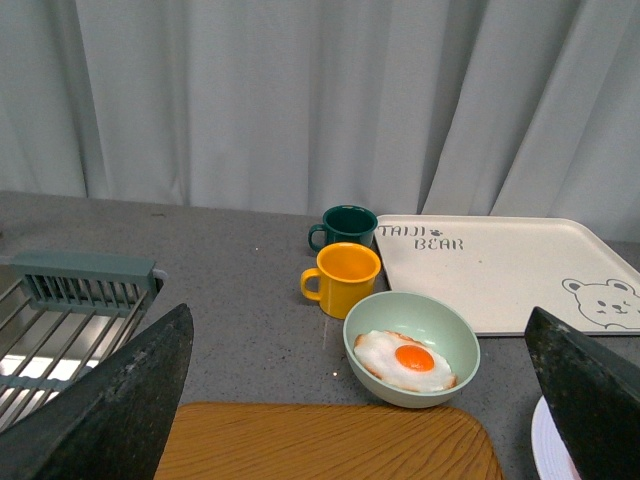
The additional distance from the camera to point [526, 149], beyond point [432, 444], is 26.1 cm.
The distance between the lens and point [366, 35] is 53.4 cm.
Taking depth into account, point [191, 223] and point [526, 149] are 54.4 cm apart.
